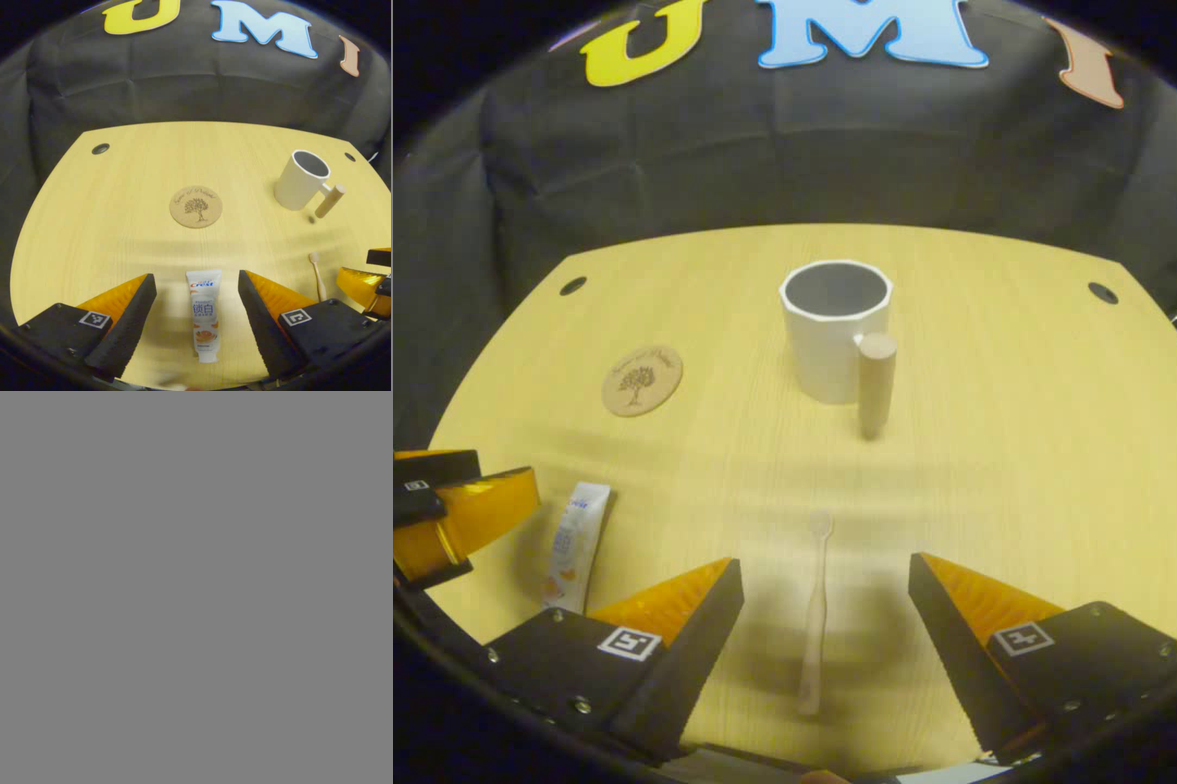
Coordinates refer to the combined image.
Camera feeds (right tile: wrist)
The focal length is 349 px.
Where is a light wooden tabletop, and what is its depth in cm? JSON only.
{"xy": [1056, 459], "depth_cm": 24.8}
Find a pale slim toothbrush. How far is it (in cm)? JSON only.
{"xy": [816, 616], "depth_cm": 18.7}
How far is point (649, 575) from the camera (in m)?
0.200
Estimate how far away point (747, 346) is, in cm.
33.7
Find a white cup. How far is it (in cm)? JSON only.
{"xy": [836, 330], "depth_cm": 22.4}
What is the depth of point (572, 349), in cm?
34.5
